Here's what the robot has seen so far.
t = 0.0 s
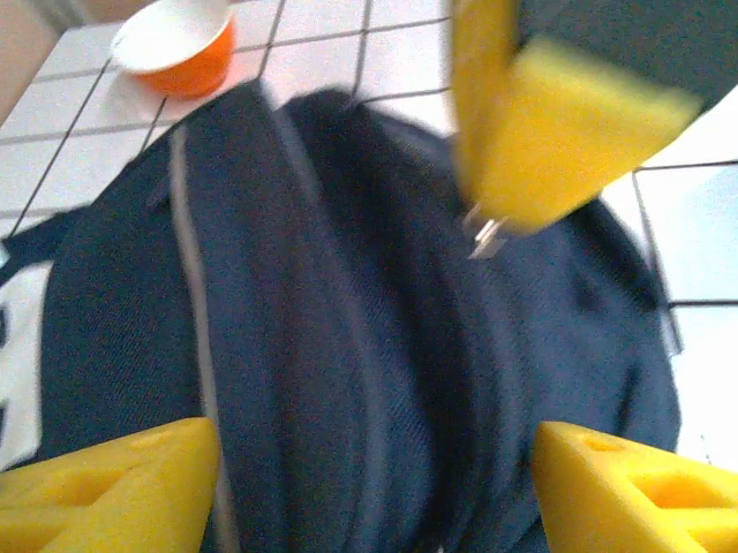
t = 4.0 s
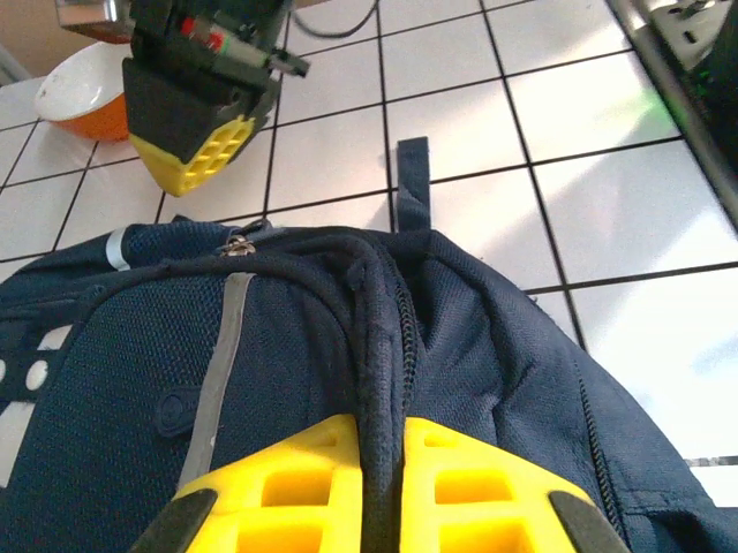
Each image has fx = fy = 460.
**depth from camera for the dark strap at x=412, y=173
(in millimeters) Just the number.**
339

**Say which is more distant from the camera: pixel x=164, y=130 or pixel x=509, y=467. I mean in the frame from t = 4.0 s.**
pixel x=164, y=130

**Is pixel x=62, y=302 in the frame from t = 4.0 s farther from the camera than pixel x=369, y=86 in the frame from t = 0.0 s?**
No.

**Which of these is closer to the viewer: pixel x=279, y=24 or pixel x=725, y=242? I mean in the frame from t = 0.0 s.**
pixel x=725, y=242

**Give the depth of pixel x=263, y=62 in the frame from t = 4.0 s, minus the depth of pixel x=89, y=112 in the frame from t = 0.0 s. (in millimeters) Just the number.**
-242

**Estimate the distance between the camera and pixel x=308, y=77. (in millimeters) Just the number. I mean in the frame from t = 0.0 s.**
424

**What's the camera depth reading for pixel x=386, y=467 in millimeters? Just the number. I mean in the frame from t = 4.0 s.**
72

